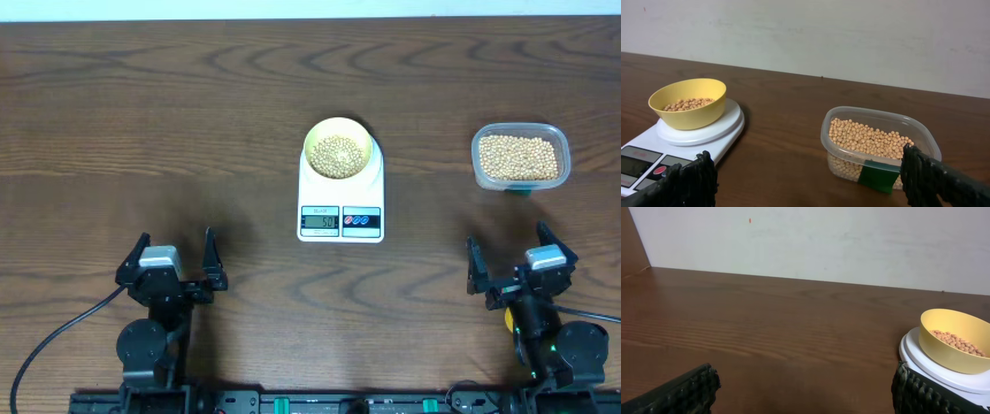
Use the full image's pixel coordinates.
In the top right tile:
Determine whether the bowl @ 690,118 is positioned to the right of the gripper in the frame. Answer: no
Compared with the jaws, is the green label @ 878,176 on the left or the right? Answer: It's right for the green label @ 878,176.
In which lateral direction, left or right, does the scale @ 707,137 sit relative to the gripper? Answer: For the scale @ 707,137, it's left.
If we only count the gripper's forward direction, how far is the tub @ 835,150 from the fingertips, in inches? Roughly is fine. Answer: 5 inches from the fingertips.
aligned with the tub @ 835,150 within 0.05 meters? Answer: no
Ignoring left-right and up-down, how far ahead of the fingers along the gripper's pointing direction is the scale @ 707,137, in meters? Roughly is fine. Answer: Looks like 0.18 meters.
